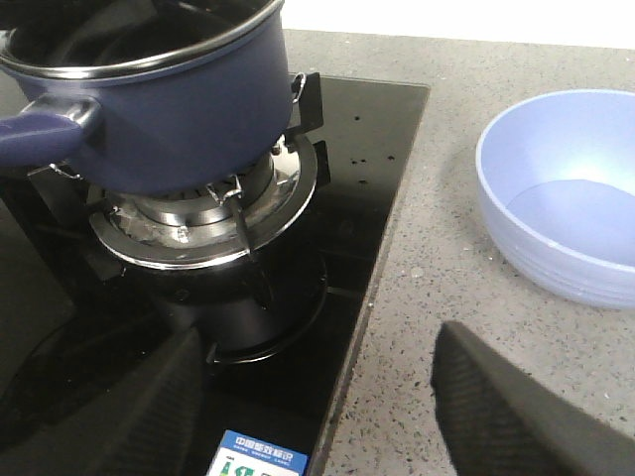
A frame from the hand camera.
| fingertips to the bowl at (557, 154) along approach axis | 22 centimetres. |
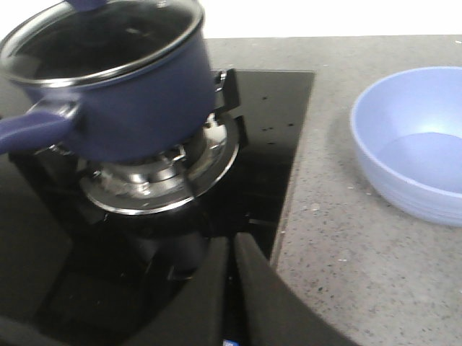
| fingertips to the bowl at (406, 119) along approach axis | 22 centimetres. |
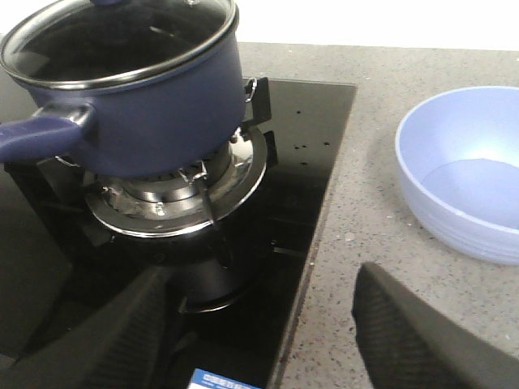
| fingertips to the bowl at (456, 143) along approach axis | 22 centimetres. |
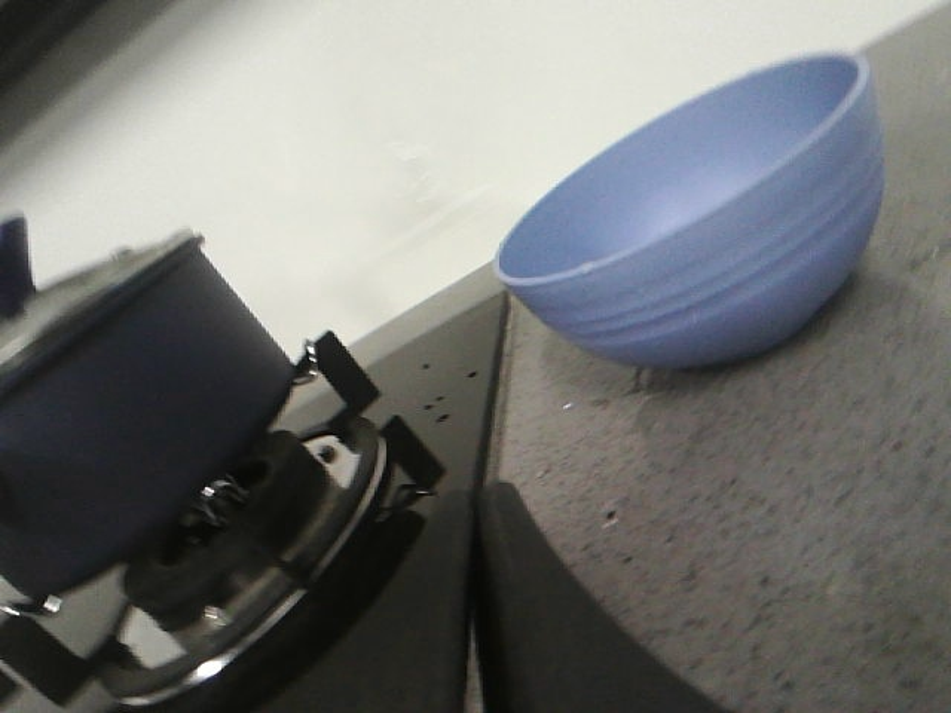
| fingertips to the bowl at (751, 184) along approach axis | 11 centimetres. |
